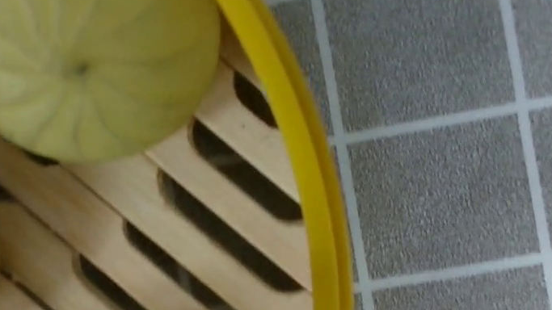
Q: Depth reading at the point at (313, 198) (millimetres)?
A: about 133 millimetres
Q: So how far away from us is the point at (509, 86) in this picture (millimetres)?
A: about 184 millimetres
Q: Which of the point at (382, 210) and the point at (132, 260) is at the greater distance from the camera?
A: the point at (382, 210)
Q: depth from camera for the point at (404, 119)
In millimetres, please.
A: about 185 millimetres
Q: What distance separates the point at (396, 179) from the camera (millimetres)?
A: about 185 millimetres
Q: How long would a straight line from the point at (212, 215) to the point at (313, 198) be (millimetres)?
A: about 37 millimetres
